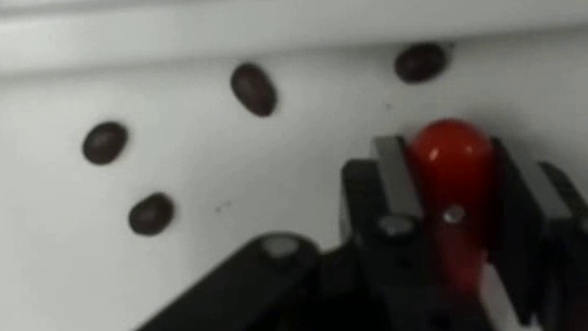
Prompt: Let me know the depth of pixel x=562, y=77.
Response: It's about 16.5 centimetres away.

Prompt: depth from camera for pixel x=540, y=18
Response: The depth is 13.9 centimetres.

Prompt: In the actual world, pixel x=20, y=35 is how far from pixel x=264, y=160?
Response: The distance is about 5.9 centimetres.

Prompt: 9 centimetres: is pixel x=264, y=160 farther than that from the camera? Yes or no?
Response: yes

